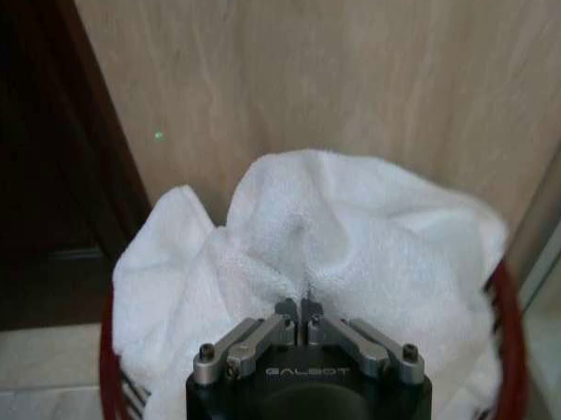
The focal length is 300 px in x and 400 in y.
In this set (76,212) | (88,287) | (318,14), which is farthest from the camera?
(88,287)

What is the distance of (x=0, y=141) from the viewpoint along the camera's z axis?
1.383 feet

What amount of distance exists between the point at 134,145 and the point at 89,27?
91 mm

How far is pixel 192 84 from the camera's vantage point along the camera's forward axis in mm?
280

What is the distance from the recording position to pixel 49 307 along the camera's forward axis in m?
0.631

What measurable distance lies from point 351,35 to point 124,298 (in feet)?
0.894

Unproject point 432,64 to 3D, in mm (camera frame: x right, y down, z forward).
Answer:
(137, -98, 271)

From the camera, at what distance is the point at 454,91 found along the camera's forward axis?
28.4cm

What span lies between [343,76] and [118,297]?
0.264 metres

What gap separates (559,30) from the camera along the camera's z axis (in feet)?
0.844

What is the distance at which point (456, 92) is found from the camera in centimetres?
28.5

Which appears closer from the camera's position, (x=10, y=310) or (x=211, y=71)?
(x=211, y=71)

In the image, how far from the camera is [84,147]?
1.086 feet

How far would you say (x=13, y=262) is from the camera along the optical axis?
56.4cm

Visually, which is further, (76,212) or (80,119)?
(76,212)

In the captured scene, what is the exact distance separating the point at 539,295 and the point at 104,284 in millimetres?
686

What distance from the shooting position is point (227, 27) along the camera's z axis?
25.4cm

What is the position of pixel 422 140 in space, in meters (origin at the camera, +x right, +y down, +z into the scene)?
(0.147, -0.054, 0.312)

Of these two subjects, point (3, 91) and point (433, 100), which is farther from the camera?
point (3, 91)

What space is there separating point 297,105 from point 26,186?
17.38 inches

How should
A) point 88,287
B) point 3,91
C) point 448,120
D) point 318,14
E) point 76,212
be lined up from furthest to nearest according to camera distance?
point 88,287 → point 76,212 → point 3,91 → point 448,120 → point 318,14

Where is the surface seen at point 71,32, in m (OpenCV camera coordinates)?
(-0.182, -0.116, 0.264)

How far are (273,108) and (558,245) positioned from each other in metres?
0.324
